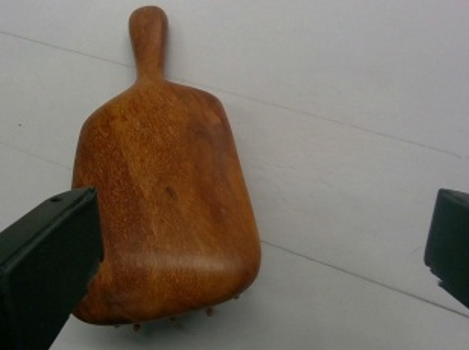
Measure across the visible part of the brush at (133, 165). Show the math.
Actual size ≈ 8.1 cm
Endpoints: (74, 166), (238, 164)
Apparent size = √((238 - 74)² + (166 - 164)²) = 164 px
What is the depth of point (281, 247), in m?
0.182
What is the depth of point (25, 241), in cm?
6.3
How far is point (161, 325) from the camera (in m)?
0.167
